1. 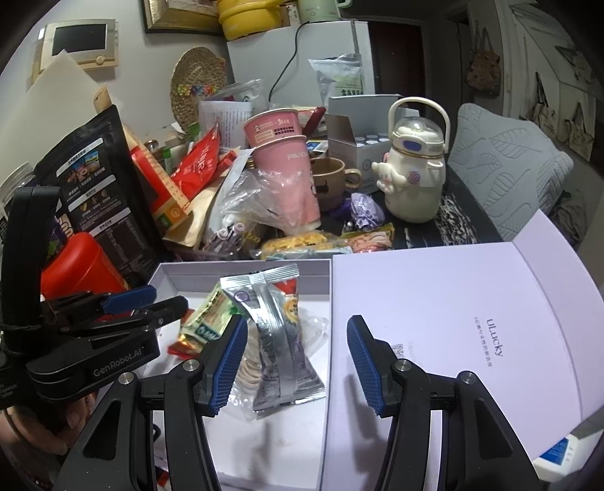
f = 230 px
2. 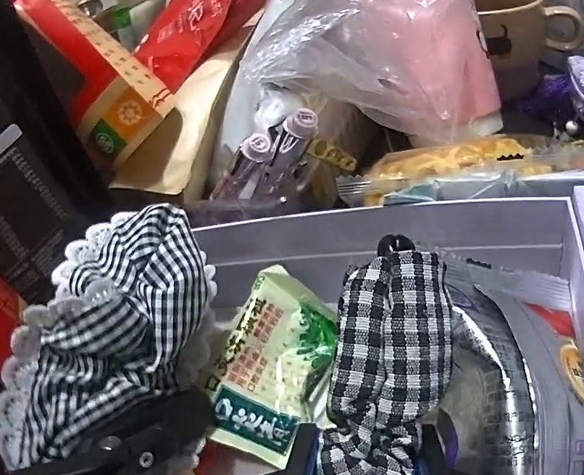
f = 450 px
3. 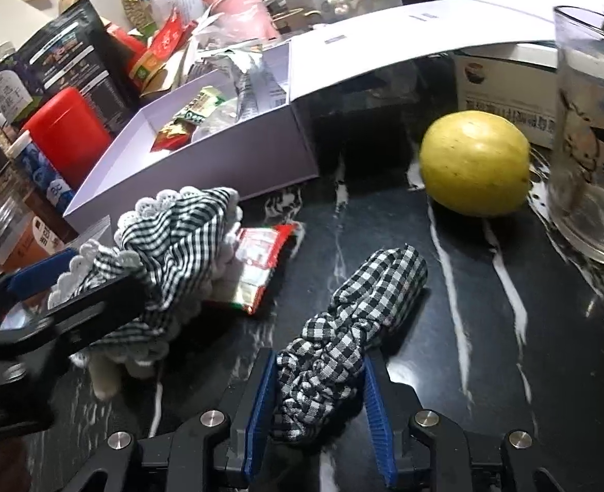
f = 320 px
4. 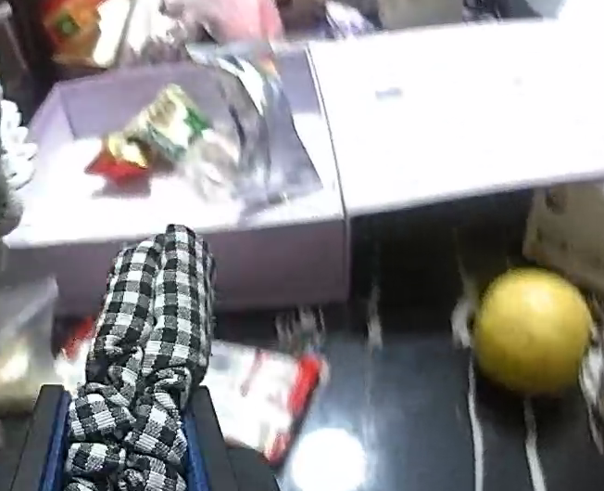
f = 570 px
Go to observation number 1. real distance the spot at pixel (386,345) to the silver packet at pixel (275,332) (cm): 9.4
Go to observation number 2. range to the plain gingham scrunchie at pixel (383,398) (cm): 9.9
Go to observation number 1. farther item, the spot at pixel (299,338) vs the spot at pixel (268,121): spot at pixel (268,121)
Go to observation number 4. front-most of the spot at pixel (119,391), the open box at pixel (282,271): spot at pixel (119,391)
